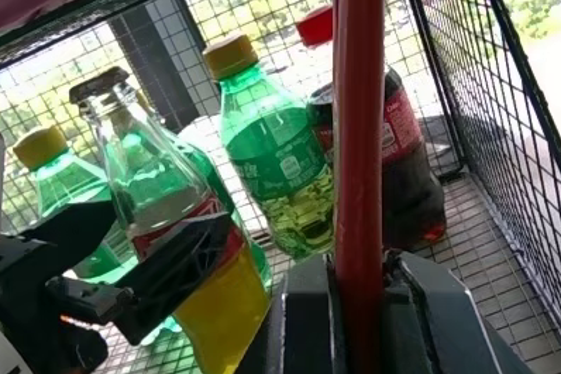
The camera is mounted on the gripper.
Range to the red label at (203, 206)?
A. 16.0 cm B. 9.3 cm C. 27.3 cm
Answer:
C
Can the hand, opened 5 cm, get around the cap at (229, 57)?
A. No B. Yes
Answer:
B
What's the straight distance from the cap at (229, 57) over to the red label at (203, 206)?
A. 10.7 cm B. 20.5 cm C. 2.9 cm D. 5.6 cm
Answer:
A
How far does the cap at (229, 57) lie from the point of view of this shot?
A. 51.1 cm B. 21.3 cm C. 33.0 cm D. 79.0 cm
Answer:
C
